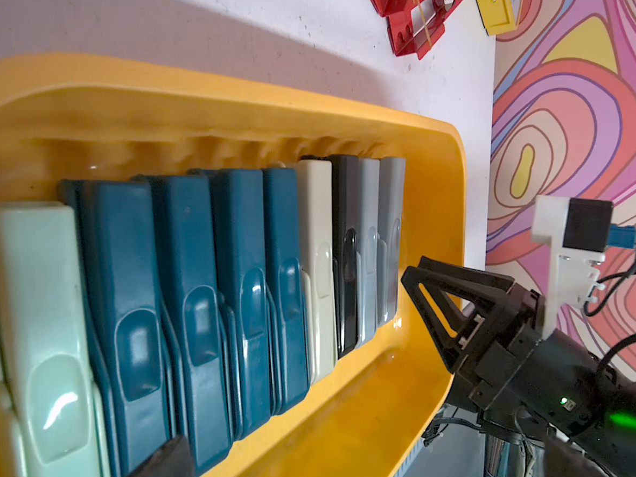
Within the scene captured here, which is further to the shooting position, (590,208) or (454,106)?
(454,106)

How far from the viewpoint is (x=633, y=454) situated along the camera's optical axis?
0.176 metres

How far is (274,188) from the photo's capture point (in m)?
0.203

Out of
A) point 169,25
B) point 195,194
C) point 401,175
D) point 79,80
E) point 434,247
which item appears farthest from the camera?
point 434,247

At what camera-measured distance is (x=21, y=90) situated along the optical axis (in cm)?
9.5

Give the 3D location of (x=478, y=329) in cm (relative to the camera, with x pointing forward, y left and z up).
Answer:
(24.7, -11.7, -6.2)

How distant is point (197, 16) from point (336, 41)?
0.118 m

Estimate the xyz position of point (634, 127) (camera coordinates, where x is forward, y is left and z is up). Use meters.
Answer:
(0.524, -0.503, 0.165)

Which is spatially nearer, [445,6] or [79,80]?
[79,80]

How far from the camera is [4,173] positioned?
0.148 metres

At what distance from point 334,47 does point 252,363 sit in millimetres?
222

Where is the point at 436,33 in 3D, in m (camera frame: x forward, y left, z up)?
(0.354, -0.119, 0.189)

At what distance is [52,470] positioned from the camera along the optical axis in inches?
5.35

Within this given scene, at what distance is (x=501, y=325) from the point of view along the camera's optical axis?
0.772ft

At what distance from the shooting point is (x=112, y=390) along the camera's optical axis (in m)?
0.150

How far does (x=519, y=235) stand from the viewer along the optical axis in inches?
26.09

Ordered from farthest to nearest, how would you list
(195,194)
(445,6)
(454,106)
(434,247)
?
(454,106), (445,6), (434,247), (195,194)

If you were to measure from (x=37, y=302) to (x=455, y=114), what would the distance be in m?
0.476

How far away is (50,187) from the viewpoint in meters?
0.158

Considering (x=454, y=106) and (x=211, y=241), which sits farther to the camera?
(x=454, y=106)

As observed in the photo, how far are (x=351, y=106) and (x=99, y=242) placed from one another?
125mm

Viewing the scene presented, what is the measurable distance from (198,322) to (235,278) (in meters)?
0.026

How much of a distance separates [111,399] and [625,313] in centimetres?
74.8
